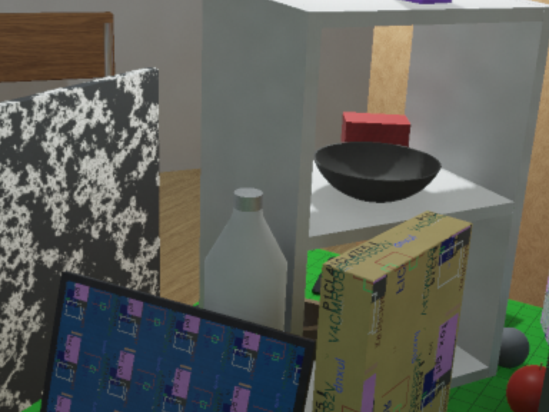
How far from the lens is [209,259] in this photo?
3.153ft

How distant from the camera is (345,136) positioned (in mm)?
1202

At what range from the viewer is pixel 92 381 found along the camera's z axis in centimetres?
101.0

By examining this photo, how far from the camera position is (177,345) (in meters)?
0.963

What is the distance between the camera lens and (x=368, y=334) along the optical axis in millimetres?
835

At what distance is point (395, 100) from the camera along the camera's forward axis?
1.795 m

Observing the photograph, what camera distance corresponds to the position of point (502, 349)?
1219mm
